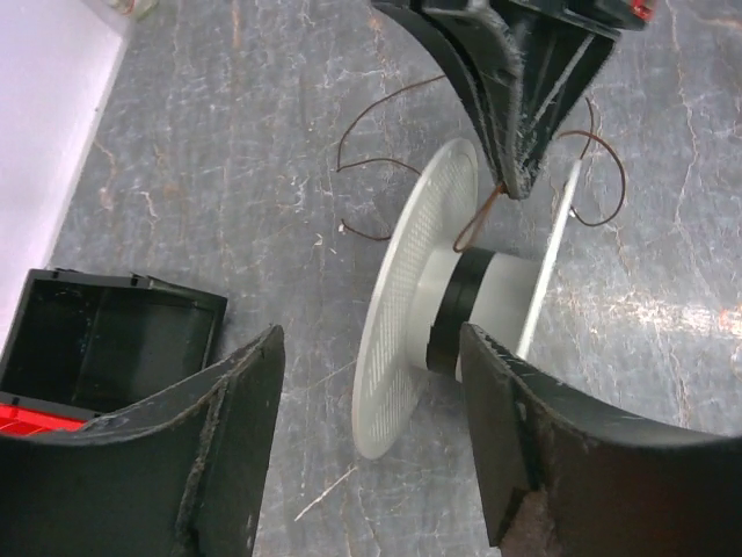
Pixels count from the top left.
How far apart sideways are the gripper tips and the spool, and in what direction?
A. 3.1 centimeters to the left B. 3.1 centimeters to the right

B

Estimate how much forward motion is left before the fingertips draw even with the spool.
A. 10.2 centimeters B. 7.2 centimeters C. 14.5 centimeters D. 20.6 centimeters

B

